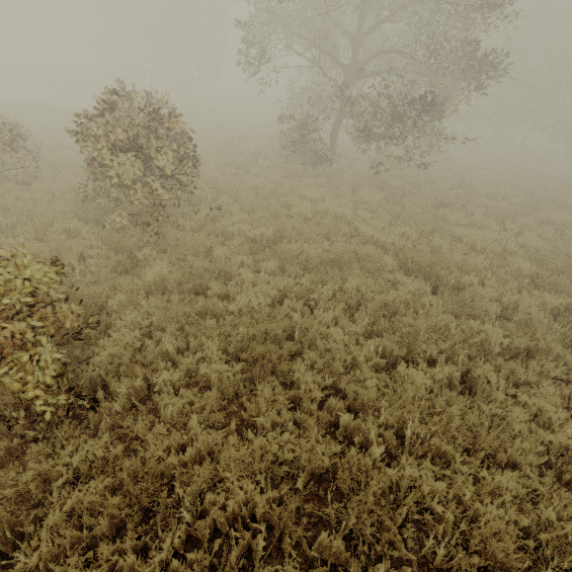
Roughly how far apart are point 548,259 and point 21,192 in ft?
44.6

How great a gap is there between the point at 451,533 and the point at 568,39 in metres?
34.9

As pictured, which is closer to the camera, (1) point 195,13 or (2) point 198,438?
(2) point 198,438

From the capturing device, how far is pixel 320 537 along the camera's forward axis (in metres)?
2.91

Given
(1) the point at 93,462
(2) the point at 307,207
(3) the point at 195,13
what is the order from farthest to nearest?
(3) the point at 195,13
(2) the point at 307,207
(1) the point at 93,462

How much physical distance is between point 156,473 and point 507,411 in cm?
444

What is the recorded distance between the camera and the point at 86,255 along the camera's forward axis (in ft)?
21.6

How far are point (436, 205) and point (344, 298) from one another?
8.33m

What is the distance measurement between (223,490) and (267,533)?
59 cm

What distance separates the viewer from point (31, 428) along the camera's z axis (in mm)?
3635

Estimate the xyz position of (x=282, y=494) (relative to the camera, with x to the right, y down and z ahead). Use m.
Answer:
(-0.04, 2.08, 3.24)

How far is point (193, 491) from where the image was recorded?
3.29 metres

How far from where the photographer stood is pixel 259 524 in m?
3.17

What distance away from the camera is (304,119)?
45.2 ft

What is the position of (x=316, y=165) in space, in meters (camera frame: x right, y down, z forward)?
(1.40, -5.53, 14.25)

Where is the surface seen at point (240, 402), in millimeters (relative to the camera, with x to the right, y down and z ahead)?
(-611, 1561, 4314)

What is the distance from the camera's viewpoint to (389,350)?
16.7ft

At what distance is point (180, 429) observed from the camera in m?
3.96

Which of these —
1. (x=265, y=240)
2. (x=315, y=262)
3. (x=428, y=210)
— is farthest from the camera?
(x=428, y=210)

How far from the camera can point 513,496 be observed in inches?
136

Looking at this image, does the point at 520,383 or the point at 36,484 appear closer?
the point at 36,484

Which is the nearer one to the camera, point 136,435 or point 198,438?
point 198,438

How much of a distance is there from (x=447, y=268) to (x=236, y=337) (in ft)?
18.5
